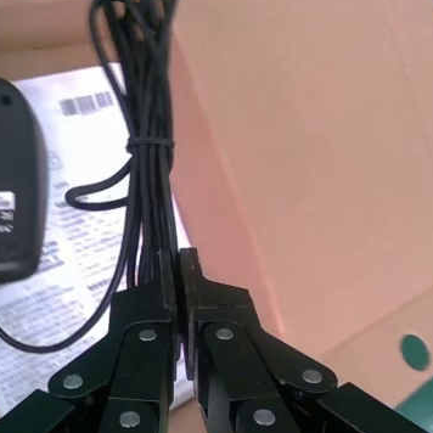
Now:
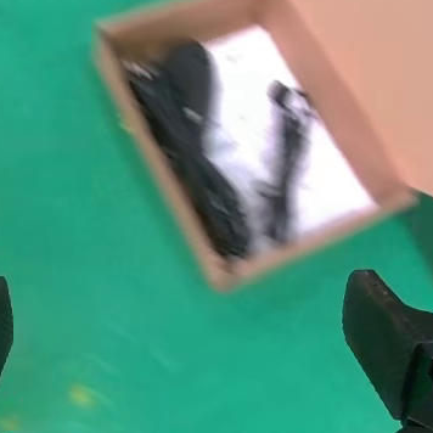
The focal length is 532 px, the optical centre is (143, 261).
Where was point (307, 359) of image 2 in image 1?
out of view
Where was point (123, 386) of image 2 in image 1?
out of view
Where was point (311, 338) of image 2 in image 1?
out of view
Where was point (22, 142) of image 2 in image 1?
out of view
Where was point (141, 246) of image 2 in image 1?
out of view
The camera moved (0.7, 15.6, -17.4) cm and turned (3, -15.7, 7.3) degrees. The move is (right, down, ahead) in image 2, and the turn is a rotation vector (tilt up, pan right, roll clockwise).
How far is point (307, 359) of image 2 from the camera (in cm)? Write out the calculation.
In image 1: out of view, so can't triangulate
Estimated depth ≈ 44.8 cm
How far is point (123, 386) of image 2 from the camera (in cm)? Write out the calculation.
In image 1: out of view, so can't triangulate
Estimated depth ≈ 40.8 cm
